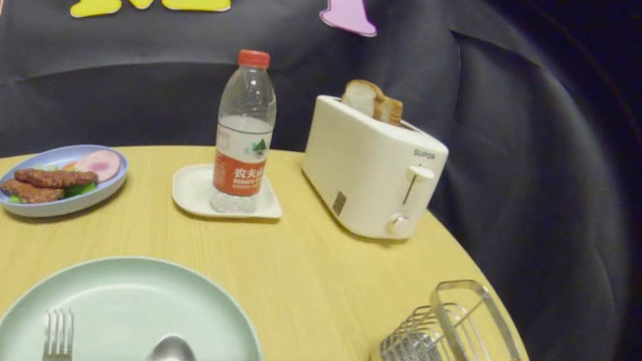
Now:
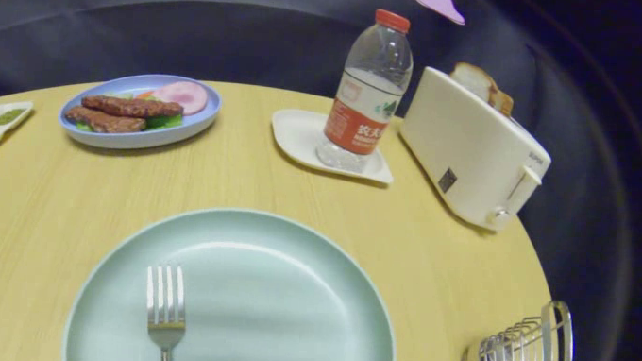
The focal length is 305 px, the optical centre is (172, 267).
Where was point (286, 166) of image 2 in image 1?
[181, 218]
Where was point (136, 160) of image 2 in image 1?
[55, 225]
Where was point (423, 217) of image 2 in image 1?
[317, 242]
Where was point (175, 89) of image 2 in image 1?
[93, 158]
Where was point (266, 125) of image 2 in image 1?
[168, 183]
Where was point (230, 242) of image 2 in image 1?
[118, 286]
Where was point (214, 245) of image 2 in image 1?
[105, 289]
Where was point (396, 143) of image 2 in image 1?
[298, 178]
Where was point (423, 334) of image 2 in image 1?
[317, 345]
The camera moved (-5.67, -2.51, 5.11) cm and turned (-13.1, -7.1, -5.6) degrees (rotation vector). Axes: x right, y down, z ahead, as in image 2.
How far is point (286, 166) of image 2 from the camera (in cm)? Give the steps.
Match in image 1: (181, 218)
Lens distortion: too large to triangulate
Depth ≈ 29.6 cm
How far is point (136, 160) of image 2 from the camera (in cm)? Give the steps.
Match in image 1: (55, 225)
Lens distortion: too large to triangulate
Depth ≈ 30.7 cm
